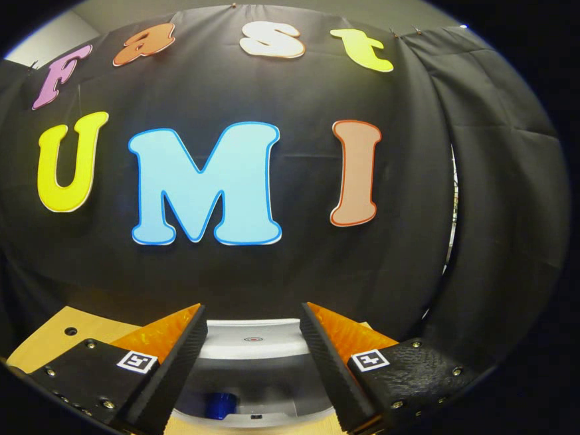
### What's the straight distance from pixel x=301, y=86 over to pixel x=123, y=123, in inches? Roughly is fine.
Around 18 inches.

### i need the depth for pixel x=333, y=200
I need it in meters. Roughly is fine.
Around 0.50 meters.

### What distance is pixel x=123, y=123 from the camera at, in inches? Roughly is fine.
Around 13 inches.

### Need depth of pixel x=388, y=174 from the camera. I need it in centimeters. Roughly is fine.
Around 54 centimeters.

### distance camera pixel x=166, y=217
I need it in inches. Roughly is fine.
Around 16 inches.

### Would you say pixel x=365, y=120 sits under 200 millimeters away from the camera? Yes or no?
No.

